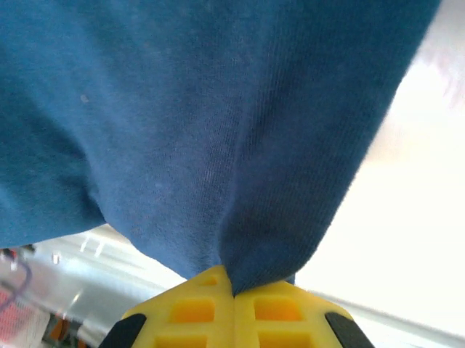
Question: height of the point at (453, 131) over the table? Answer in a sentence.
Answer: It's 0.0 cm up.

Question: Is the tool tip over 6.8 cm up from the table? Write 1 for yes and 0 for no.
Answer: 0

